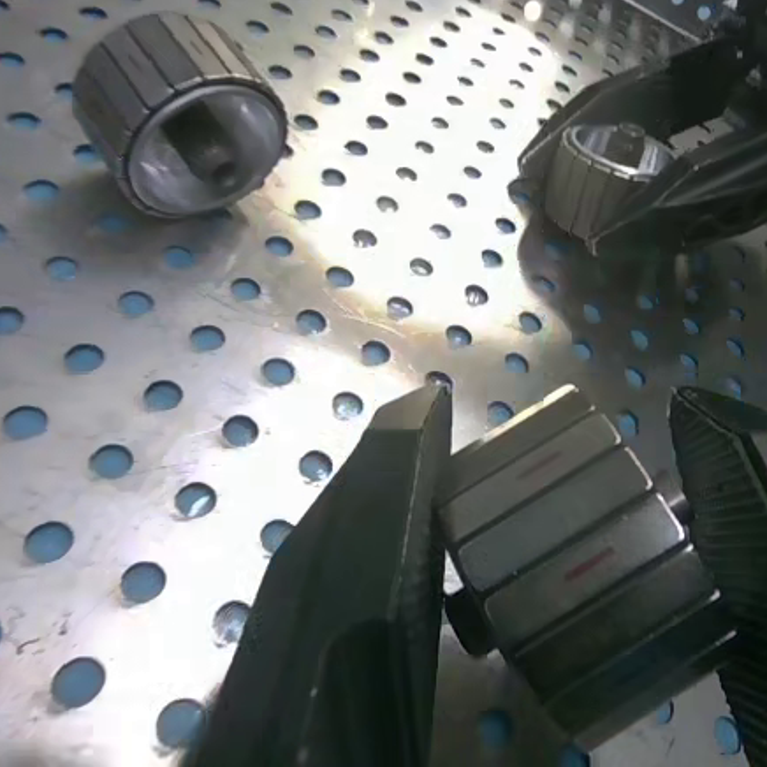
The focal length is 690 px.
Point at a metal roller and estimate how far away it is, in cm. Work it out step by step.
Pixel: (180, 115)
Endpoints: (106, 161), (253, 64)
Size in pixels = √((253 − 106)² + (161 − 64)²) = 176 px
True size ≈ 3.4 cm
Distance from the camera = focal length × true size ÷ size in pixels = 690 × 3.4 ÷ 176 = 13.3 cm
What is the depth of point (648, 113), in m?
0.21
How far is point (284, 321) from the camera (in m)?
0.14
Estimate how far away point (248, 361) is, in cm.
13.4
